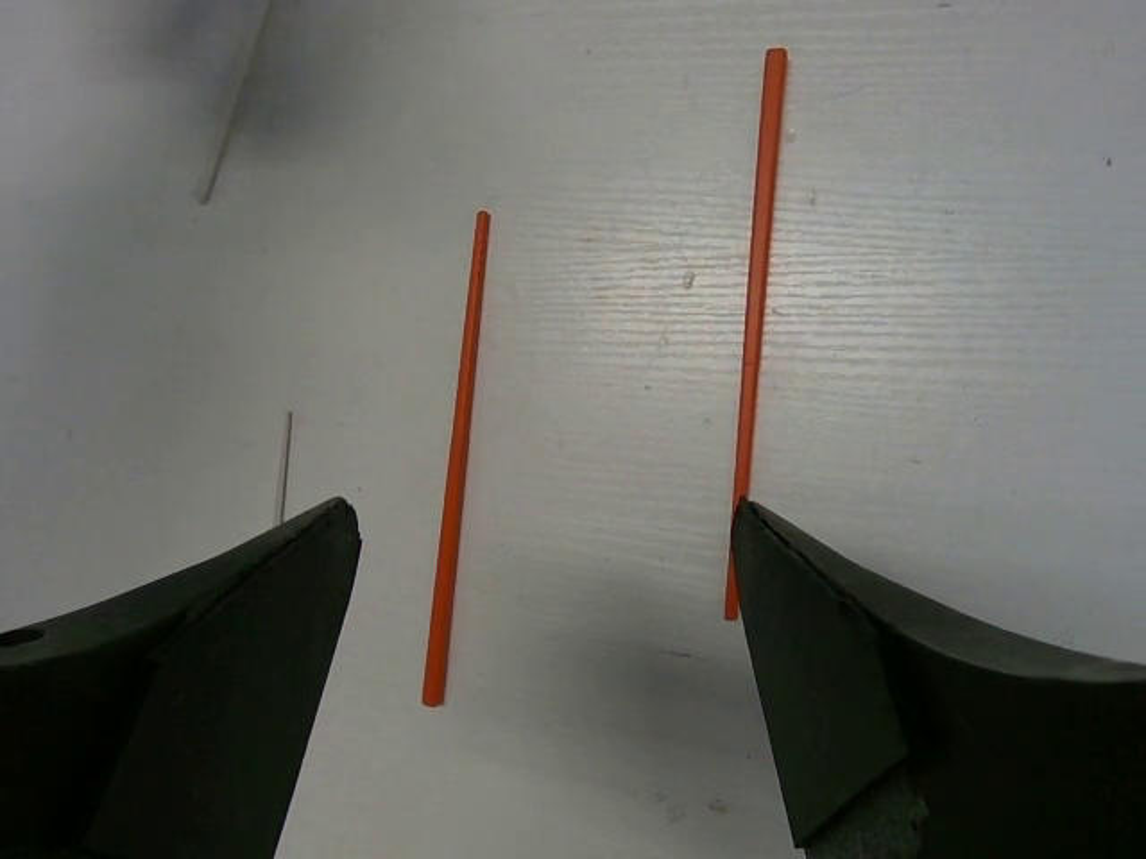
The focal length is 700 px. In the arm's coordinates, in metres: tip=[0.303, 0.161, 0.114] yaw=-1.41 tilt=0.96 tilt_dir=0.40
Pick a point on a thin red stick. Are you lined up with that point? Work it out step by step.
Thin red stick: at (462, 407)
Spot straight below the gripper: (648, 498)
Gap right in the image ~ -0.070 m
Gap up in the image ~ 0.034 m
Image right, in the arm's axes = (cos(yaw), sin(yaw)) = (cos(-1.41), sin(-1.41)) = (0.160, -0.987)
Image up, in the arm's axes = (-sin(yaw), cos(yaw)) = (0.987, 0.160)
Move = gap right * image right + gap up * image up = -0.070 * (0.160, -0.987) + 0.034 * (0.987, 0.160) = (0.022, 0.075) m
New position = tip + move = (0.303, 0.161) + (0.022, 0.075) = (0.325, 0.236) m
Distance to move = sqrt(0.022**2 + 0.075**2) = 0.078 m
Lined up (within 0.02 m)? 0.078 >= 0.02, so no
